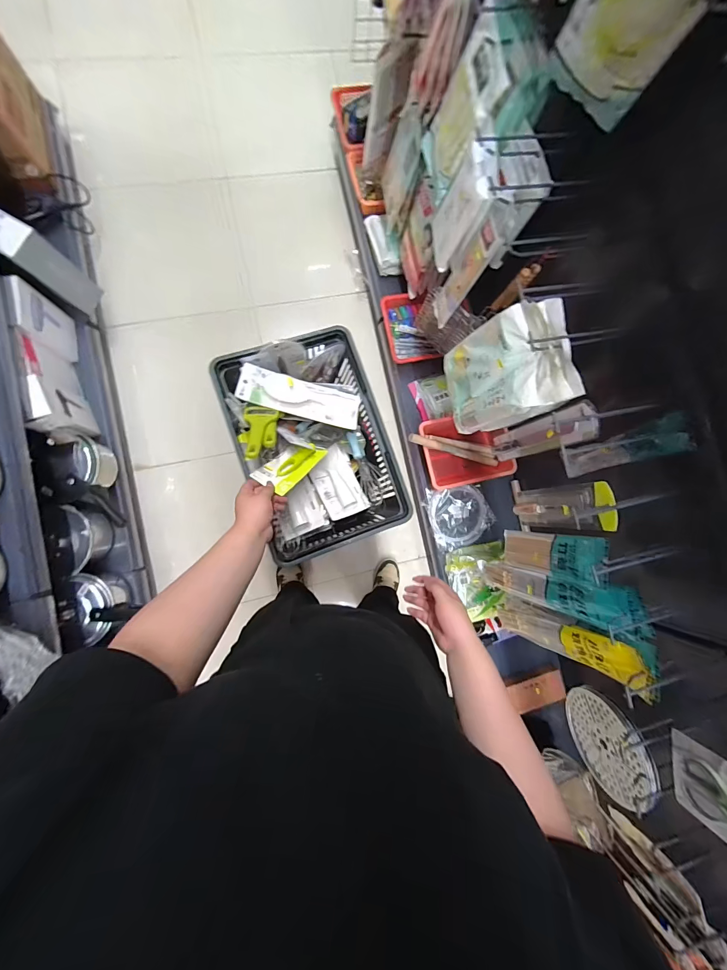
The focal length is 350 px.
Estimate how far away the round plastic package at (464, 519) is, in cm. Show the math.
Endpoints: (428, 518), (495, 518)
Physical span ≈ 26.6 cm
Span in the image = 495 − 428 = 67 px
Depth = focal length × physical span ÷ span in the image = 350 × 26.6 ÷ 67 = 139.0 cm
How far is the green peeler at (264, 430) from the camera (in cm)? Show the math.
Endpoints: (255, 406), (255, 459)
Physical span ≈ 10.4 cm
Span in the image = 459 − 406 = 53 px
Depth = focal length × physical span ÷ span in the image = 350 × 10.4 ÷ 53 = 68.7 cm
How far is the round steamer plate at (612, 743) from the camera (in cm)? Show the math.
Endpoints: (573, 688), (651, 811)
Physical span ≈ 32.4 cm
Span in the image = √((651 − 573)² + (811 − 688)²) = 146 px
Depth = focal length × physical span ÷ span in the image = 350 × 32.4 ÷ 146 = 77.7 cm
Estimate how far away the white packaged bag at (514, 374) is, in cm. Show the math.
Endpoints: (446, 380), (572, 349)
Physical span ≈ 31.6 cm
Span in the image = √((572 − 446)² + (380 − 349)²) = 130 px
Depth = focal length × physical span ÷ span in the image = 350 × 31.6 ÷ 130 = 85.1 cm
